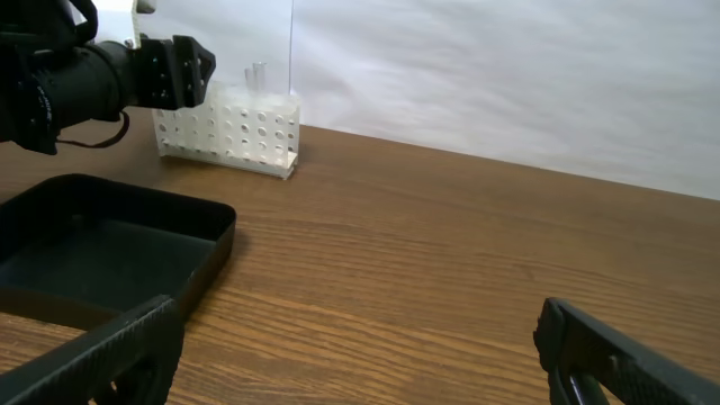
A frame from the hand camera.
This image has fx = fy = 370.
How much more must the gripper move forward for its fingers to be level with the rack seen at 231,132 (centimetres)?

~37.9 centimetres

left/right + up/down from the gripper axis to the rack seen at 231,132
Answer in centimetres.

16.8 centimetres to the left, 6.5 centimetres down

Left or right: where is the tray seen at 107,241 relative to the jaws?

Left

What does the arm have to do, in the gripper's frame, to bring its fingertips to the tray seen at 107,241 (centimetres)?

24.3 centimetres to the left, 12.0 centimetres down, 21.3 centimetres forward

